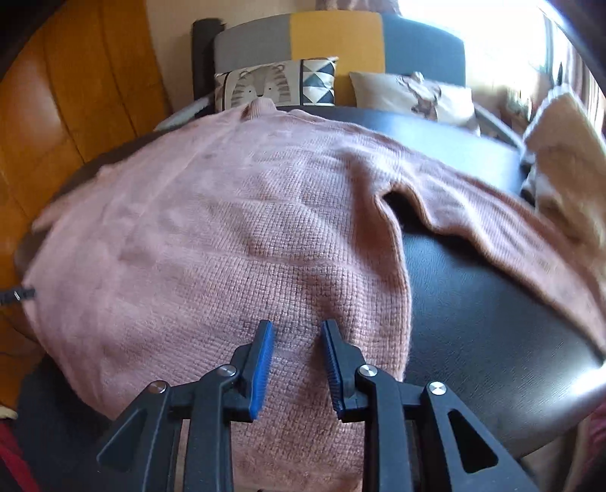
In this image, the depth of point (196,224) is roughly 18.3 centimetres.
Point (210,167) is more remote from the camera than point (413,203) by 7.6 centimetres.
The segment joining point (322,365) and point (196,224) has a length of 15.0 centimetres.
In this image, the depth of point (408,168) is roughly 21.1 centimetres.
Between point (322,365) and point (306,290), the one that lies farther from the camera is point (306,290).
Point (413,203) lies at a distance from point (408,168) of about 6.7 centimetres.
